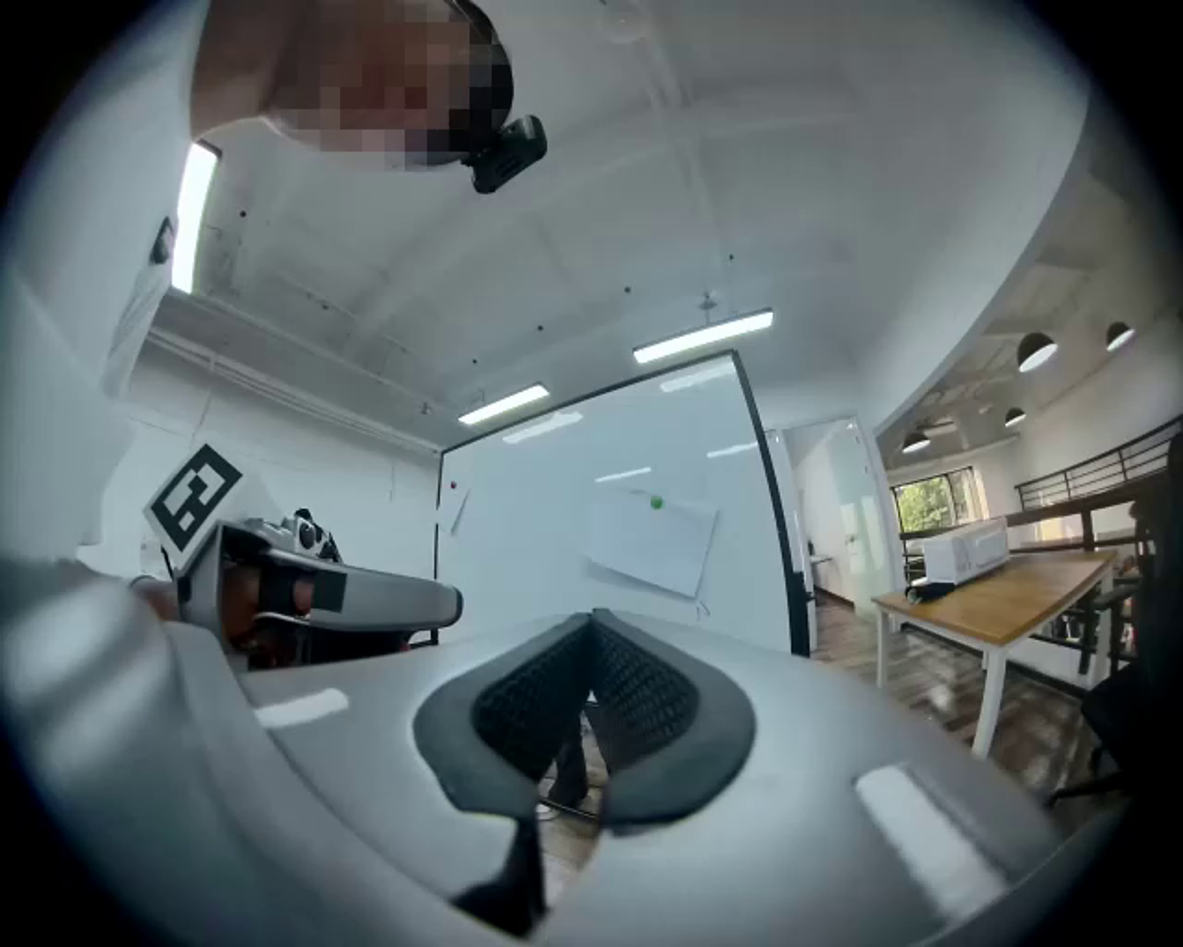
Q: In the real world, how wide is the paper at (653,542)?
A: ~21.4 cm
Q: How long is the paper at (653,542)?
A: ~30.5 cm
